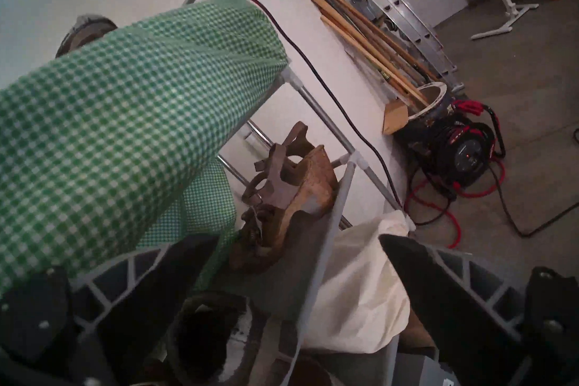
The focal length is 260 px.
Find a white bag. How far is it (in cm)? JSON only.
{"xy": [360, 311], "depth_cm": 32.1}
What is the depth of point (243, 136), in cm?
66.8
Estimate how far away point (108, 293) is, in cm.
6.2
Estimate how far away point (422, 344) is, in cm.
39.6
